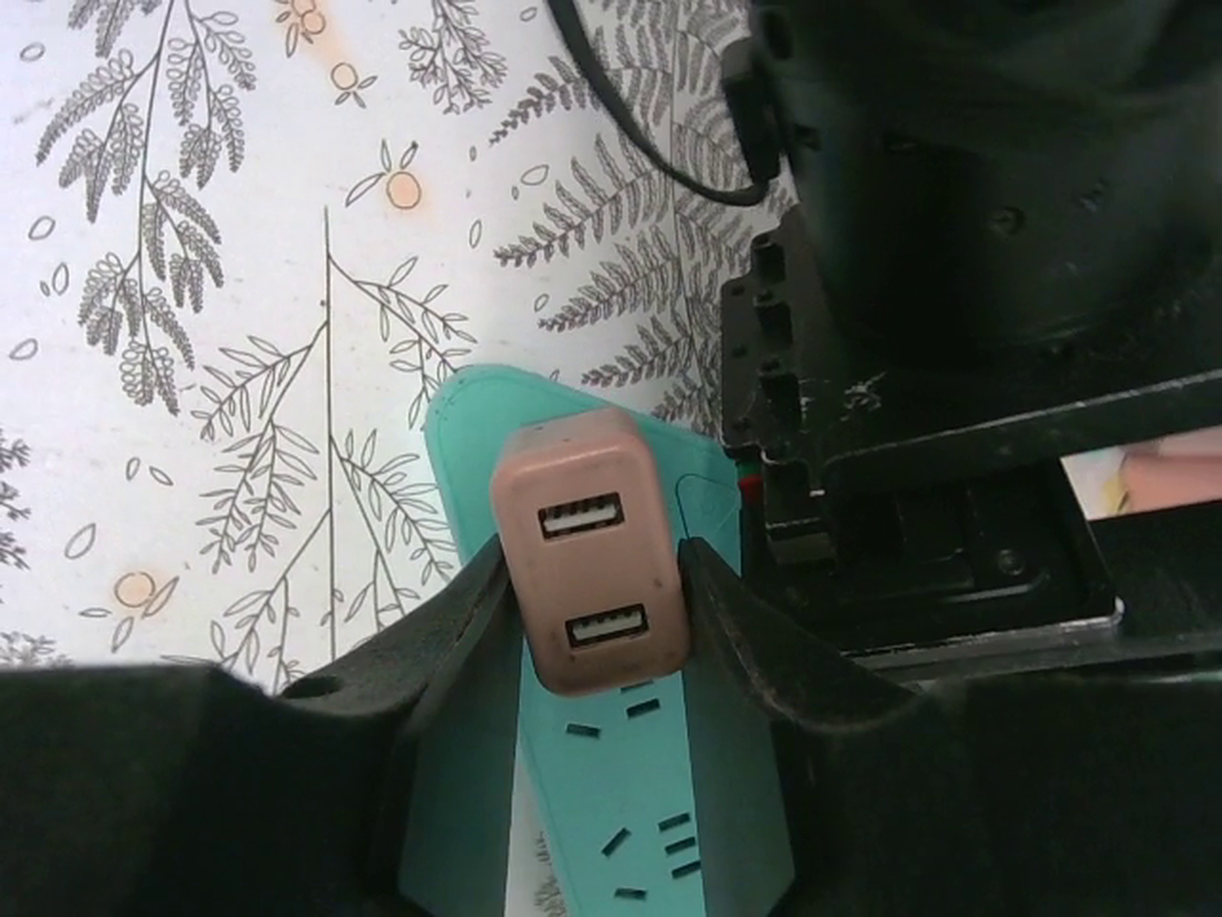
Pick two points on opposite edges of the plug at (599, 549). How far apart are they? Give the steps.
Actual size ≈ 2.6 cm
Opposite edges: (510, 571), (671, 533)
Apparent size = √((671 − 510)² + (571 − 533)²) = 165 px
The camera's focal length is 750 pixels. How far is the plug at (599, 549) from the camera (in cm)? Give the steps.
Depth = focal length × actual size ÷ apparent size = 750 × 2.6 ÷ 165 = 11.8 cm
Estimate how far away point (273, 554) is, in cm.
17.0
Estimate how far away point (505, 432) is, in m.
0.161
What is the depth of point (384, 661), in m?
0.083
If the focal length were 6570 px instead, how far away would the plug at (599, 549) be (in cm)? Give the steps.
Depth = focal length × actual size ÷ apparent size = 6570 × 2.6 ÷ 165 = 103.5 cm
